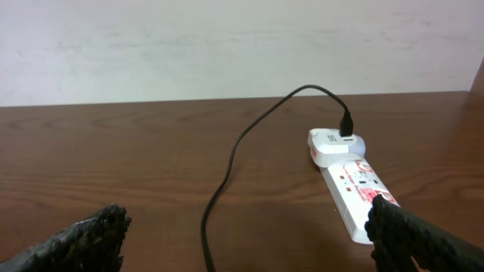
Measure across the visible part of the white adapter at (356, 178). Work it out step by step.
True size ≈ 6.7 cm
Opposite edges: (330, 191), (374, 170)
Size in the image = sqrt((374 - 330)^2 + (191 - 170)^2) = 49 px
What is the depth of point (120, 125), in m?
0.517
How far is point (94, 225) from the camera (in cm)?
8.0
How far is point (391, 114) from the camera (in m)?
0.512
